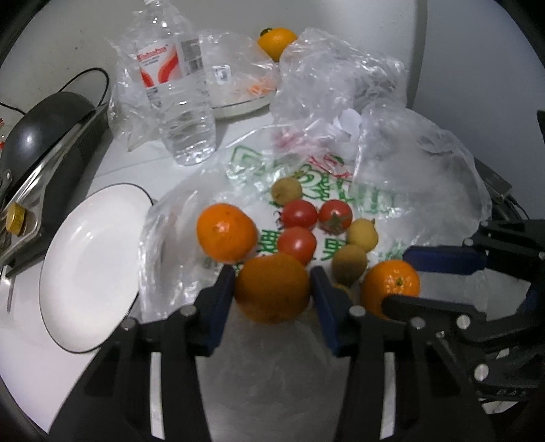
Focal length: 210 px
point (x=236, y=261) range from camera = 14.2 centimetres
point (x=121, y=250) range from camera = 16.2 centimetres
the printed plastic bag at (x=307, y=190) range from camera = 20.0 centimetres
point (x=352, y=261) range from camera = 13.1 centimetres
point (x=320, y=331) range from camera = 12.1 centimetres
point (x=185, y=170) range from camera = 23.6 centimetres
